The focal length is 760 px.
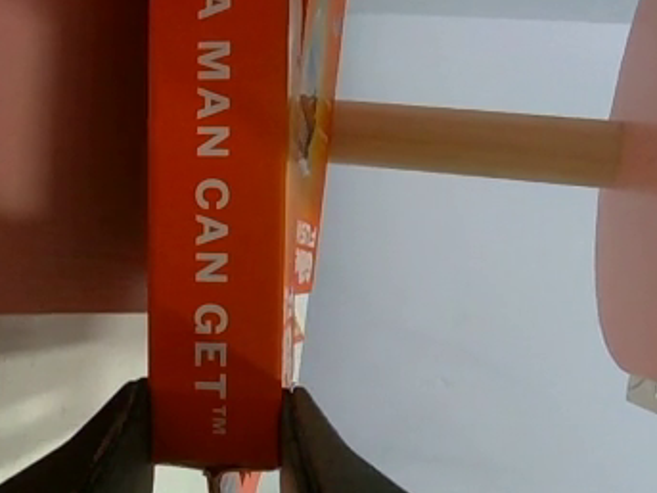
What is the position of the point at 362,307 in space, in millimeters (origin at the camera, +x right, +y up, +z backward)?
(33, -63, -768)

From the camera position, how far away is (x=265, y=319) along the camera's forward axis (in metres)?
0.133

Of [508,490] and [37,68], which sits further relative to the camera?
[508,490]

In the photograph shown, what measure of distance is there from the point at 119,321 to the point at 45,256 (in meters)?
0.123

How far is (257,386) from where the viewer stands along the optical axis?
133mm

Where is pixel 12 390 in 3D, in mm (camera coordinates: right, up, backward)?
(-86, -39, -196)

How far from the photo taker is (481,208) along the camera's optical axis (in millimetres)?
760

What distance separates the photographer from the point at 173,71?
0.132m

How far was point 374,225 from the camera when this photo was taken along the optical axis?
77.0 cm

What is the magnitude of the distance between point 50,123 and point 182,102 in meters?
0.035

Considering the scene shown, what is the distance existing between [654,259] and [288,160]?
0.180 metres

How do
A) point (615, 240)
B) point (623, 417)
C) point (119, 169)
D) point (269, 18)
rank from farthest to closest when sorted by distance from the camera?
1. point (623, 417)
2. point (615, 240)
3. point (119, 169)
4. point (269, 18)

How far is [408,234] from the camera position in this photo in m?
0.766

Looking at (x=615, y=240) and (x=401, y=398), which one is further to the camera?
(x=401, y=398)

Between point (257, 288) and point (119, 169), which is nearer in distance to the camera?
point (257, 288)

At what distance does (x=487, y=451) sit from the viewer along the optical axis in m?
0.748

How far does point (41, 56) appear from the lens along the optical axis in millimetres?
145

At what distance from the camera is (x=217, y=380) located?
0.133 meters

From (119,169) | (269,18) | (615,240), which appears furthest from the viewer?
(615,240)

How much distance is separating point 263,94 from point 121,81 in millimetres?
62

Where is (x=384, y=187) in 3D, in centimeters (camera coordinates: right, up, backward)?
(5.4, 5.8, -77.1)

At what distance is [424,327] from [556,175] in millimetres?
435

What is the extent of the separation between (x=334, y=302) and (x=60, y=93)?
2.059ft
